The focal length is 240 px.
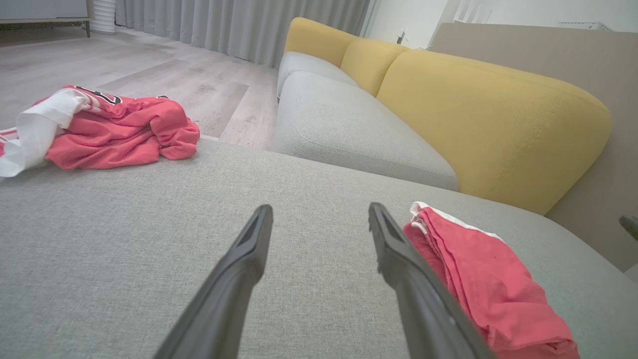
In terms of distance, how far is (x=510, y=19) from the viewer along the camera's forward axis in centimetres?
140.6

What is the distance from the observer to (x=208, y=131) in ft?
4.028

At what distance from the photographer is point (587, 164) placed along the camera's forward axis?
0.687 meters

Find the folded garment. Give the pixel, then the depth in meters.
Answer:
(486,278), 0.216 meters

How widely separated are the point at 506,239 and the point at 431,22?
1916 millimetres

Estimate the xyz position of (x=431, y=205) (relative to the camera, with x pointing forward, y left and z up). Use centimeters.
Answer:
(41.2, -19.0, -2.6)

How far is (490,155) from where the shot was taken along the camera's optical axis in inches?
28.84

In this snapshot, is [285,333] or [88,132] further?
[88,132]

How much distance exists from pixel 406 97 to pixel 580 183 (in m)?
0.797

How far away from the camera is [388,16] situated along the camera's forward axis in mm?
2467

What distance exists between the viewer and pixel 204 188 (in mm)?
285

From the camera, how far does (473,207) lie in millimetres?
473

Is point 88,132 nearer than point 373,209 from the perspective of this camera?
No

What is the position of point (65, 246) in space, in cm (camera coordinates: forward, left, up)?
(18.4, 20.3, -4.5)

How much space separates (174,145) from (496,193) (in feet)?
2.768

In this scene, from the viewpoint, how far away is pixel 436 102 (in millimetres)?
1019

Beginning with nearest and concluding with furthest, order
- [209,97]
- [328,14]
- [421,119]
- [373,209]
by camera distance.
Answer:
[373,209], [421,119], [209,97], [328,14]

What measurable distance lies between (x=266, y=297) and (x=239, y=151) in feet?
0.896
